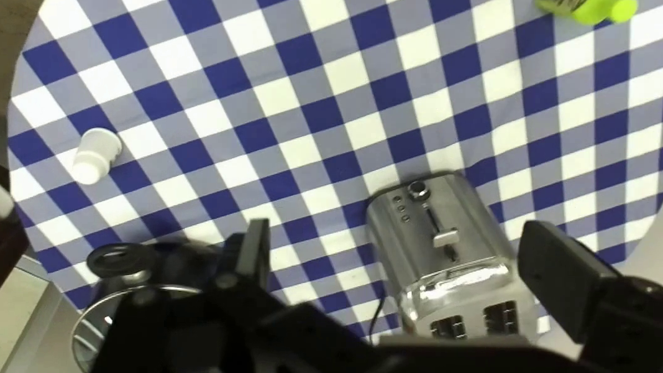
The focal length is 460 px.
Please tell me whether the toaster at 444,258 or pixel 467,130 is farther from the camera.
pixel 467,130
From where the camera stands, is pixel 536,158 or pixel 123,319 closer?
pixel 123,319
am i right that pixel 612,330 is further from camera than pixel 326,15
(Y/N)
N
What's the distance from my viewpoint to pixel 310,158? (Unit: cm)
~59.8 cm
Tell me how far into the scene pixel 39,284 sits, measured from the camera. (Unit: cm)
~153.9 cm
